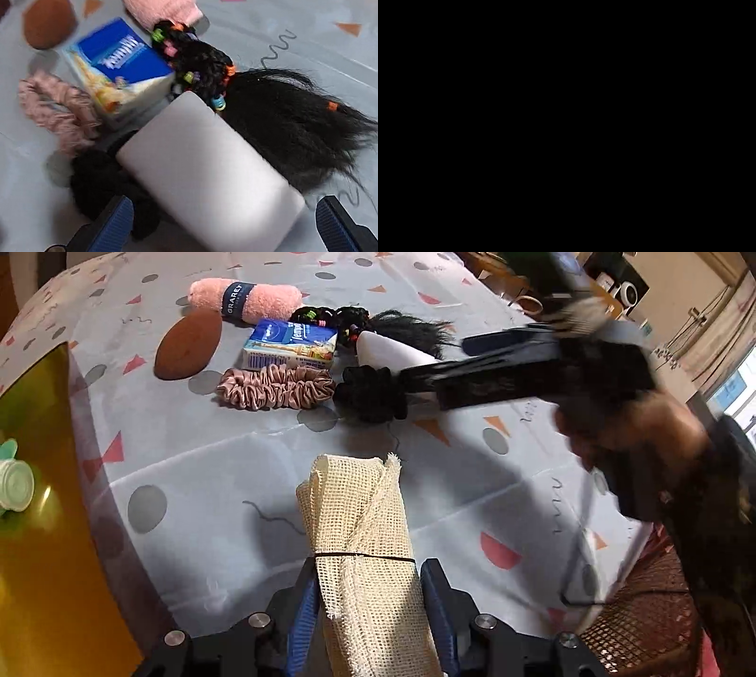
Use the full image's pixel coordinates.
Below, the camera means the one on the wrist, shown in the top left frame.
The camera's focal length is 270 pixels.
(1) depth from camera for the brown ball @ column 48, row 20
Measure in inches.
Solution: Estimated at 6.2 inches.
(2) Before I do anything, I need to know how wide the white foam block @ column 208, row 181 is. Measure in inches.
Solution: Just about 2.2 inches.
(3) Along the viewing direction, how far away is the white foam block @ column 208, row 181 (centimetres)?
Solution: About 13.4 centimetres.
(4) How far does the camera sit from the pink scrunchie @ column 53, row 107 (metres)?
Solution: I'd say 0.153 metres.
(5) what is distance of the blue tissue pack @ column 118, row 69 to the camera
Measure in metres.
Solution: 0.157 metres from the camera.
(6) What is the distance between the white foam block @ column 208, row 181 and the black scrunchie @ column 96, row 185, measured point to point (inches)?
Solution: The distance is about 2.4 inches.
